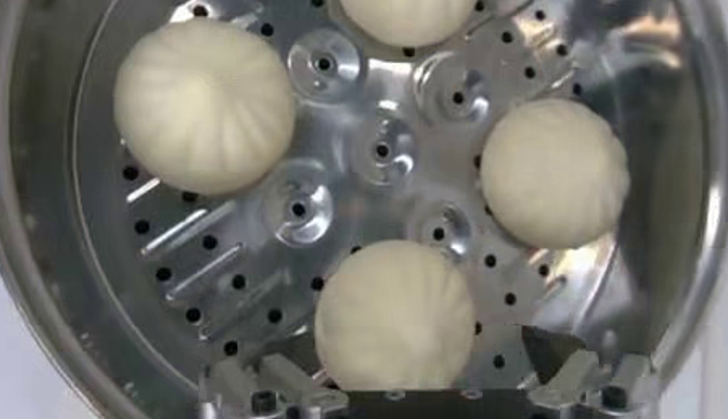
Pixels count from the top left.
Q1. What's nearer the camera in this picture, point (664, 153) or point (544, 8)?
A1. point (664, 153)

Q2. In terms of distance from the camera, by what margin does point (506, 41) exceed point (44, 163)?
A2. 7.7 cm

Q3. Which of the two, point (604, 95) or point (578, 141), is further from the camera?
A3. point (604, 95)

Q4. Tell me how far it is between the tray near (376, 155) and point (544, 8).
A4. 12.0 cm

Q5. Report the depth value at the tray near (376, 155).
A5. 26.7 cm

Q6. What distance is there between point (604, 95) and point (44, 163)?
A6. 25.6 cm

